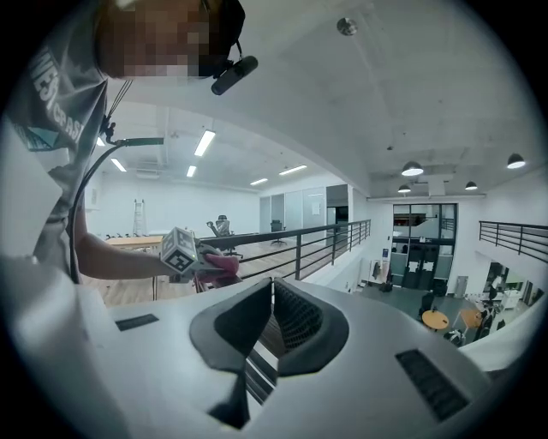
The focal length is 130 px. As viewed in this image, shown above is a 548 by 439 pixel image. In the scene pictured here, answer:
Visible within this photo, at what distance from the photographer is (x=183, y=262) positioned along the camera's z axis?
26.0 centimetres

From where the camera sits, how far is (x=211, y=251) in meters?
0.38

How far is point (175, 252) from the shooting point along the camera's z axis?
0.24 meters

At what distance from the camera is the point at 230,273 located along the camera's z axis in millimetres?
363

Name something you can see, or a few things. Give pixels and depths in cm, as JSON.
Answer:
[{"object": "cloth", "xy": [222, 266], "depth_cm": 35.4}]

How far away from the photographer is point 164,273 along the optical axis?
0.855 feet

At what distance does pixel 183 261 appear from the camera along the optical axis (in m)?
0.26

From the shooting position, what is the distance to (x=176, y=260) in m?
0.25

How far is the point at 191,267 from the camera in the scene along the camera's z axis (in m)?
0.28
